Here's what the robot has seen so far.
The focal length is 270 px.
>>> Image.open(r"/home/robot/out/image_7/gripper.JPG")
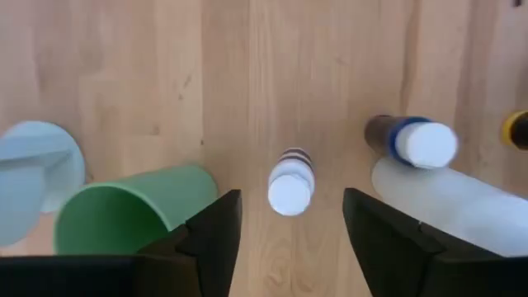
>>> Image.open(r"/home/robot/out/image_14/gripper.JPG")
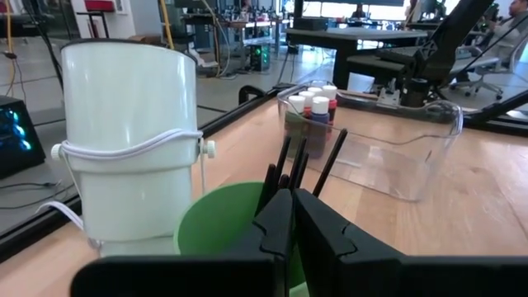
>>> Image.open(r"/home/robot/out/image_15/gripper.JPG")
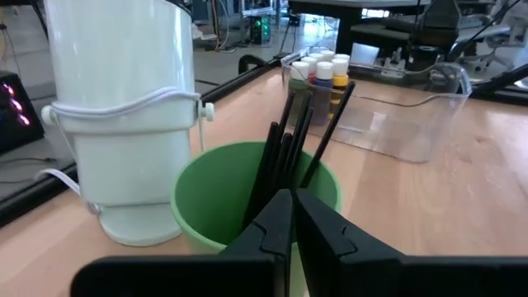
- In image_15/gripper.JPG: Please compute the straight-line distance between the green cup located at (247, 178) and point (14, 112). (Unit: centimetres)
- 227.3cm.
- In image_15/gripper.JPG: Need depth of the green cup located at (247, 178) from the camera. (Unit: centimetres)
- 18.7cm.
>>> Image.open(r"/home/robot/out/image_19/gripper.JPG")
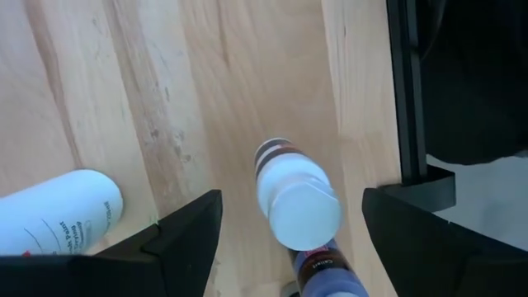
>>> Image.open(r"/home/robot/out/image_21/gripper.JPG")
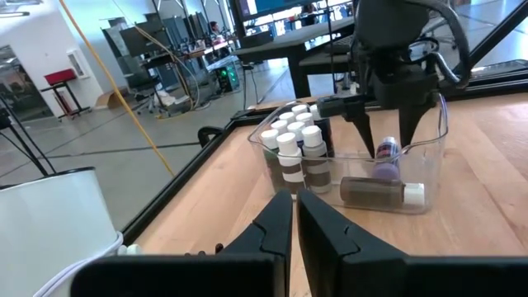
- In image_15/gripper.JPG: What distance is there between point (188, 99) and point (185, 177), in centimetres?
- 8.7cm.
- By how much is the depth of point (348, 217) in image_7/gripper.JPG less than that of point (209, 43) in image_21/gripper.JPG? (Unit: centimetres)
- 457.4cm.
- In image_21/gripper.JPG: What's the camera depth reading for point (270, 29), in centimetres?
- 124.6cm.
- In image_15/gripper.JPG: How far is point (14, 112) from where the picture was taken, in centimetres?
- 173.7cm.
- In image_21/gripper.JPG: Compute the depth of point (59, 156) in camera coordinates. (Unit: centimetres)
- 386.7cm.
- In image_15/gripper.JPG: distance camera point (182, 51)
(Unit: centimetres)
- 20.7cm.
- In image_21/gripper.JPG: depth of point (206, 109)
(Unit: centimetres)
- 424.7cm.
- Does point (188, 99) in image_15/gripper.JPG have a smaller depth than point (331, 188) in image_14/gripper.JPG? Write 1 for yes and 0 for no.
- 1
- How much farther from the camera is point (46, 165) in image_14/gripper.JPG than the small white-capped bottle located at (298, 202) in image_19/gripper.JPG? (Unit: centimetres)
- 176.0cm.
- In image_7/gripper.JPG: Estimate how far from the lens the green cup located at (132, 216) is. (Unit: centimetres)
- 21.6cm.
